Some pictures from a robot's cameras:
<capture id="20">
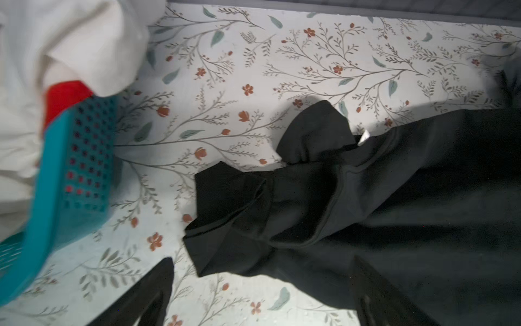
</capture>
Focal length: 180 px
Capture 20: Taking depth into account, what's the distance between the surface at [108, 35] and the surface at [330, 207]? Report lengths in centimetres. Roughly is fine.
21cm

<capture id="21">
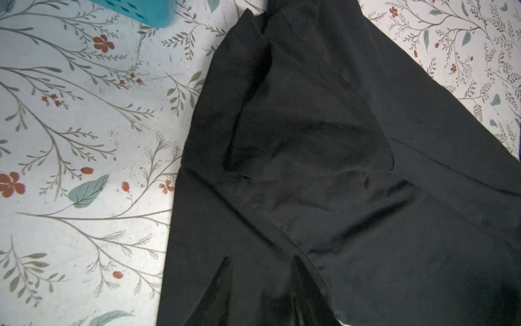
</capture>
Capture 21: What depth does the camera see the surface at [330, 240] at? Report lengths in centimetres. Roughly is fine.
21cm

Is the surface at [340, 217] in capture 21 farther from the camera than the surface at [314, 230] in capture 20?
yes

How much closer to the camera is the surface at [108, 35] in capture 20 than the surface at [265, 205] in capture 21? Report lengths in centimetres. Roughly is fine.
7cm

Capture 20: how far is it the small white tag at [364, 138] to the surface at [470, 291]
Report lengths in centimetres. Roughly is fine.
18cm

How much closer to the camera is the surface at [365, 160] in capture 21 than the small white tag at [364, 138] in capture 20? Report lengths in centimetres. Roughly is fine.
5cm

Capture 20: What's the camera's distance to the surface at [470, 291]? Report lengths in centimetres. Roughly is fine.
18cm

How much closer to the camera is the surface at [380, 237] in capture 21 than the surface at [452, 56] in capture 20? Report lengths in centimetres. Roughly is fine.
8cm

